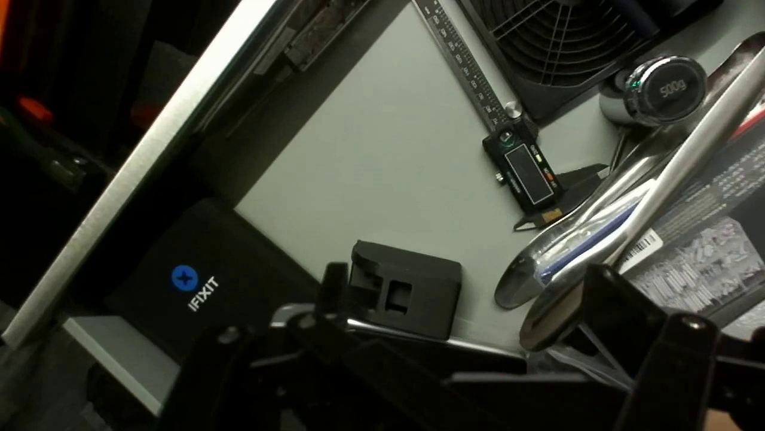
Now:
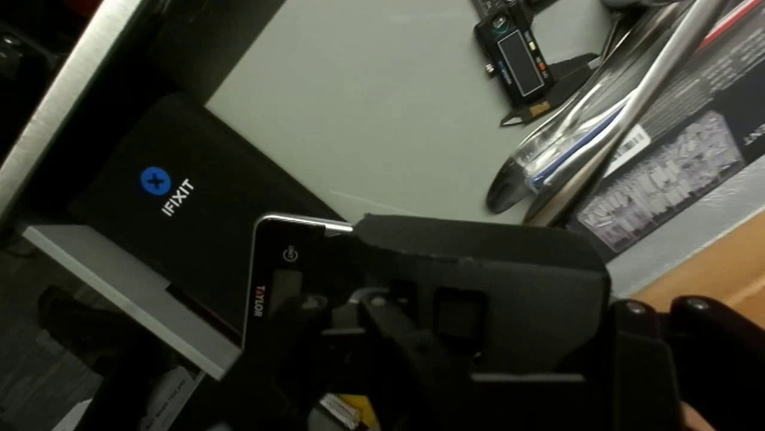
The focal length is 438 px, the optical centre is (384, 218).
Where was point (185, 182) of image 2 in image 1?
[211, 279]
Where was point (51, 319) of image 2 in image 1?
[94, 394]
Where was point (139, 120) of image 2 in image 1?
[175, 223]
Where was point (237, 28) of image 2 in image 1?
[267, 142]
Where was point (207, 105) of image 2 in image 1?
[236, 208]
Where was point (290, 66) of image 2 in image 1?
[312, 174]
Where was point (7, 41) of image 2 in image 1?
[76, 161]
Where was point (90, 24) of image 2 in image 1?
[138, 146]
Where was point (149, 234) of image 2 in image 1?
[175, 327]
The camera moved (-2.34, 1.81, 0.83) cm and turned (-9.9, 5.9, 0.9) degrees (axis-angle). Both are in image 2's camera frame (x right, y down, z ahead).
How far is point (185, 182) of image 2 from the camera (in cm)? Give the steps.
Match in image 1: (211, 279)
Lens distortion: small
With the camera's turn undone = (211, 279) rotated by (9.9, -5.9, -0.9) degrees = (159, 207)
Shift in x = 159 - 185 = -26 px
Pixels from centre = 159 - 384 = -225 px
Depth = (focal length × move right - pixels from centre × move ahead) / shift = (438 × (-2.34) - (-225) × 0.83) / (-26) = (-1024.92 - (-186.75)) / (-26) = -838.17 / (-26) = 32.2 cm
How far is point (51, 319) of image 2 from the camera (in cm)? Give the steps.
Match in image 1: (94, 394)
Lens distortion: small
With the camera's turn undone = (94, 394) rotated by (9.9, -5.9, -0.9) degrees = (45, 326)
Shift in y = 326 - 319 = 7 px, too small to triangulate
Depth by eye ≈ 138.6 cm
